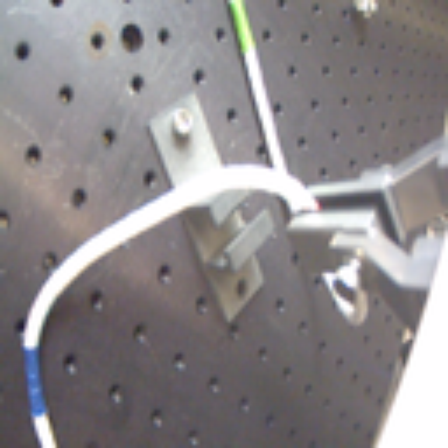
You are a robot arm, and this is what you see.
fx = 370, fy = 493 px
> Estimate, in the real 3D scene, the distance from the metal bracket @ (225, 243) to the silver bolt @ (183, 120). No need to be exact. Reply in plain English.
Straight line: 5 centimetres.
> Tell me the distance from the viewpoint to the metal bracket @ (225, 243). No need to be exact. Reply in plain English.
Estimated at 18 centimetres.
